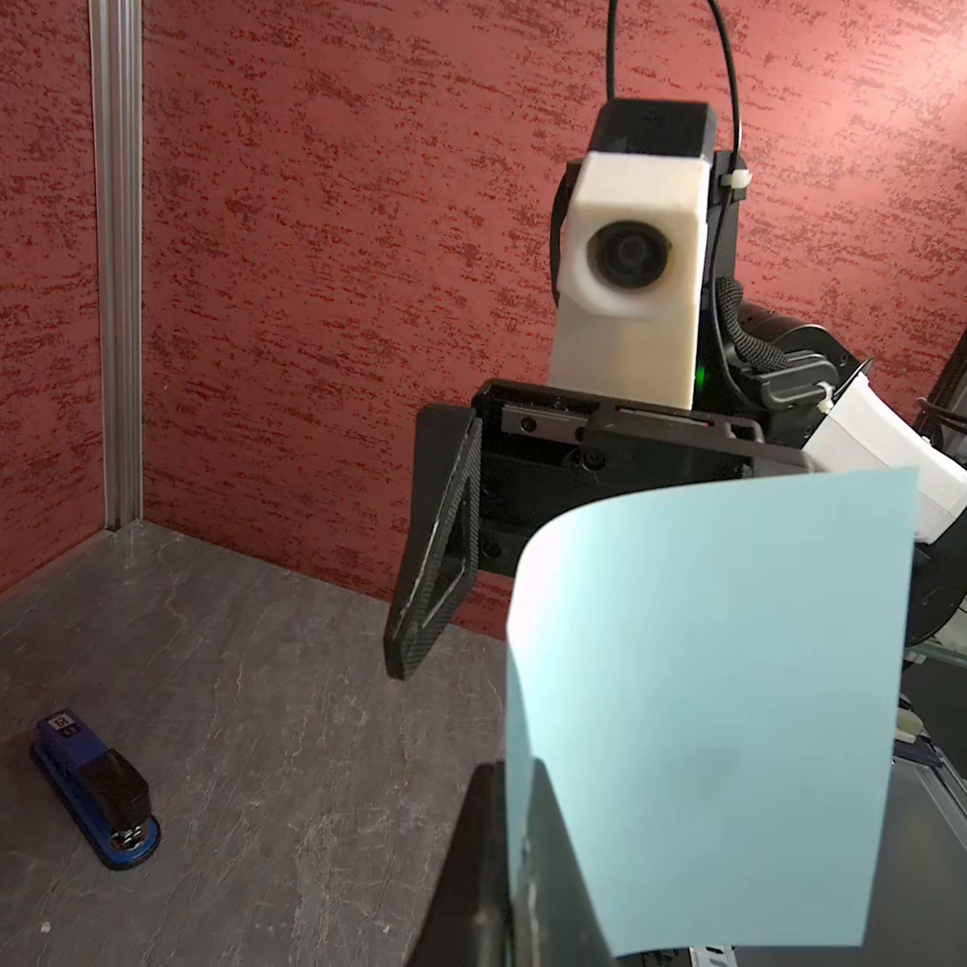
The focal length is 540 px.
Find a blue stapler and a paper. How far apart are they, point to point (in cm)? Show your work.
Blue stapler: at (104, 790), depth ~ 43.8 cm
Paper: at (711, 606), depth ~ 10.1 cm
Difference across the image ~ 42.2 cm
Depth difference = 43.8 - 10.1 = 33.7 cm
Straight-line distance = sqrt(difference across the image**2 + depth difference**2) = sqrt(42.2**2 + 33.7**2) = 54.0 cm
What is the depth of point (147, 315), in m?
0.723
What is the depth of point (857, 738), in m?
0.108
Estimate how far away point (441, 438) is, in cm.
17.7
